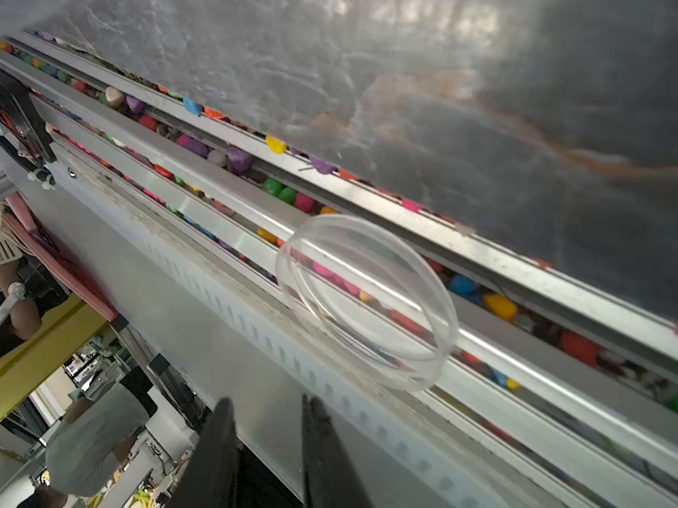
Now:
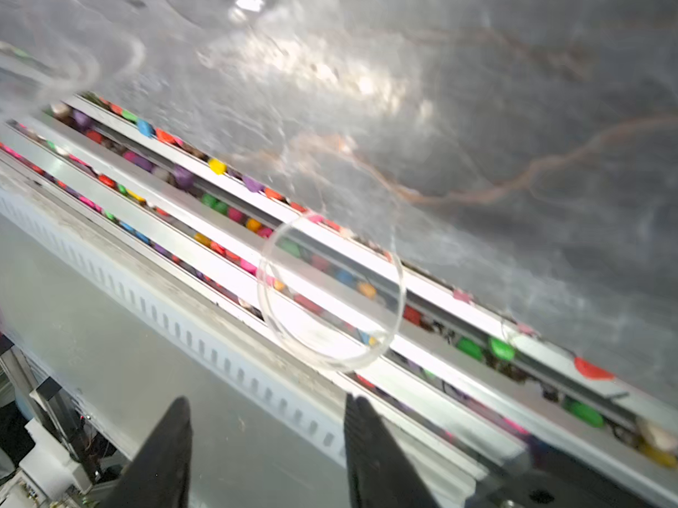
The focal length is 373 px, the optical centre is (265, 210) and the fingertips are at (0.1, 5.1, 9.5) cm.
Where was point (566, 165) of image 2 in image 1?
out of view
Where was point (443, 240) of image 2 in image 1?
out of view
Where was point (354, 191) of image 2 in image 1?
[480, 165]
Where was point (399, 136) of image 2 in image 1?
[572, 53]
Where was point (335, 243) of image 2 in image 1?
[450, 242]
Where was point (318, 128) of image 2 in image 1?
[410, 63]
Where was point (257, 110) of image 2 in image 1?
[309, 51]
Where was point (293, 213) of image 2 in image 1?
[383, 199]
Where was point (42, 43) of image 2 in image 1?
[76, 24]
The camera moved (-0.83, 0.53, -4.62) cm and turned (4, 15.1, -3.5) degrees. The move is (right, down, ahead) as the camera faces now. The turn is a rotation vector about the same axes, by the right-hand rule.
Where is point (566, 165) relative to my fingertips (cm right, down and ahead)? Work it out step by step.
In image 1: out of view, so can't triangulate
Depth ≈ 9.5 cm
Right of the camera = (x - centre x) · depth / focal length = (566 - 265) · 9.5 / 373 = 7.7 cm
Down from the camera = (y - centre y) · depth / focal length = (165 - 210) · 9.5 / 373 = -1.1 cm
Offset = (right, down, depth) - fingertips = (7.7, -1.1, 9.5) - (0.1, 5.1, 9.5) = (7.6, -6.2, 0.0) cm
Between the fingers? no
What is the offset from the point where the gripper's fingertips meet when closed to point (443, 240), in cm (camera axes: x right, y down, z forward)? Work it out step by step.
In image 1: out of view, so can't triangulate
Depth ≈ 12.4 cm
Right of the camera = (x - centre x) · depth / focal length = (443 - 265) · 12.4 / 373 = 5.9 cm
Down from the camera = (y - centre y) · depth / focal length = (240 - 210) · 12.4 / 373 = 1.0 cm
Offset = (right, down, depth) - fingertips = (5.9, 1.0, 12.4) - (0.1, 5.1, 9.5) = (5.8, -4.1, 2.9) cm
Between the fingers? no
